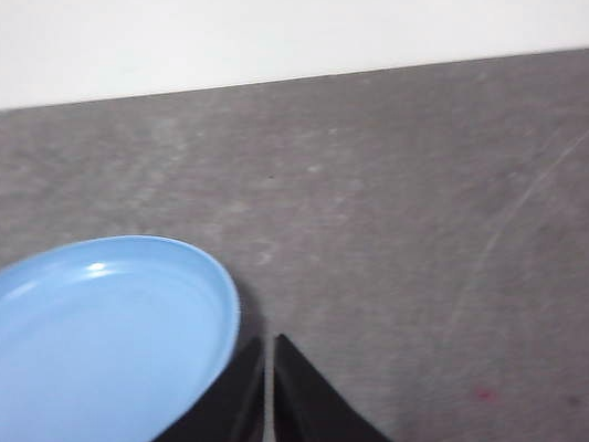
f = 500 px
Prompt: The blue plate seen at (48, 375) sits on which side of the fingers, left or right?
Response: Left.

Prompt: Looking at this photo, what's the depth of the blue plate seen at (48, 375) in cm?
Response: 28.6 cm.

